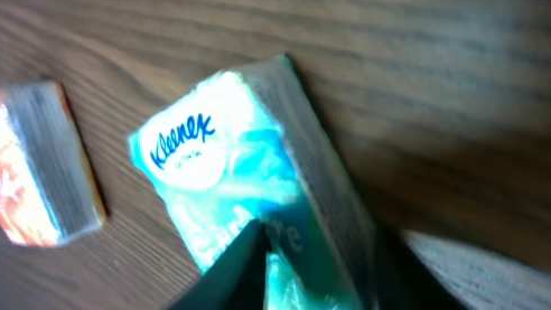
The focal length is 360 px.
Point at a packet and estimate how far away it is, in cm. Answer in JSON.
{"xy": [234, 153], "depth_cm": 8.4}
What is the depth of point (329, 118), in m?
0.11
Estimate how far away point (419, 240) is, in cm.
10.2
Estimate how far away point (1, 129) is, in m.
0.15
